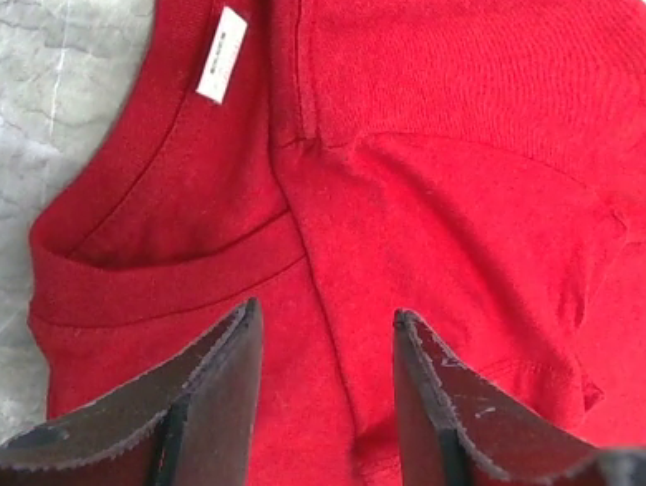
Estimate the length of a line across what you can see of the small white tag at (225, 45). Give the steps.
Actual size ≈ 2.6 cm
Edge pixels: (209, 96), (236, 13)
Size in the image = sqrt((236 - 209)^2 + (96 - 13)^2) = 87 px
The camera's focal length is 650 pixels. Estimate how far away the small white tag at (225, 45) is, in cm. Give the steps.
Depth = focal length * actual size / size in the image = 650 * 2.6 / 87 = 19.4 cm
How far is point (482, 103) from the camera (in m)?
0.266
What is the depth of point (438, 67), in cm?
24.5
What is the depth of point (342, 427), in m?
0.285
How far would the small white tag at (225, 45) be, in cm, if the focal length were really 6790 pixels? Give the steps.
Depth = focal length * actual size / size in the image = 6790 * 2.6 / 87 = 202.9 cm
